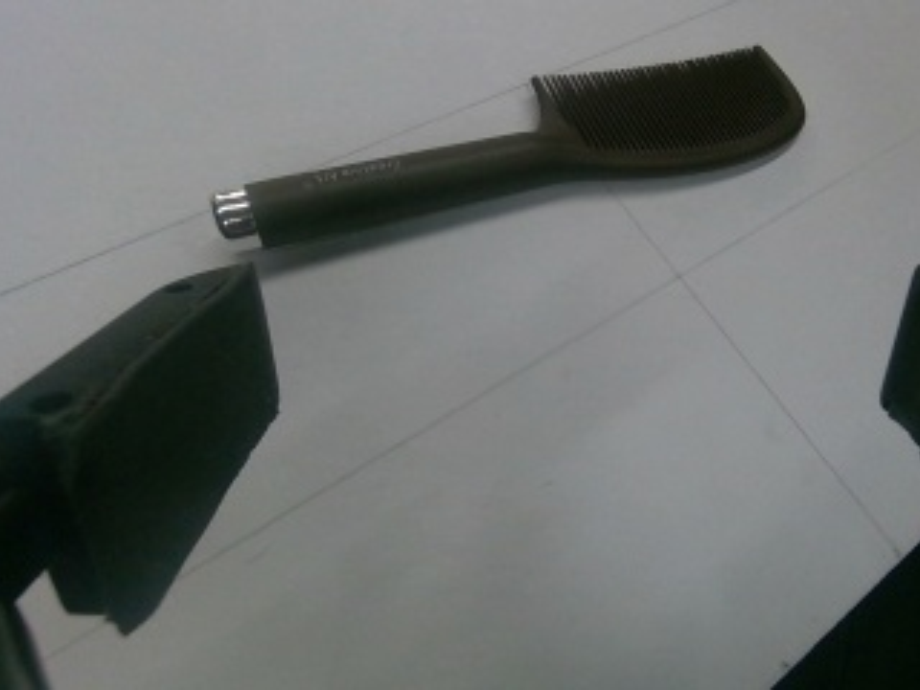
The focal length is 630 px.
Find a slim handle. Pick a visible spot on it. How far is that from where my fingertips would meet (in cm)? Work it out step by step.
Where the fingertips would meet: pixel (568, 318), depth ≈ 10.8 cm
Slim handle: pixel (392, 179), depth ≈ 18.4 cm
Forward = object depth - fingertip depth = 18.4 - 10.8 = 7.6 cm
Right of the fingertips ≈ -4.9 cm
Down from the fingertips ≈ -4.4 cm
Distance = √(forward² + right² + down²) = √(7.6² + (-4.9)² + (-4.4)²) = 10.1 cm
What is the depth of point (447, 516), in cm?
16.6
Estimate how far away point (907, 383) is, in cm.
8.7
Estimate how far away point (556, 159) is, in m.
0.20
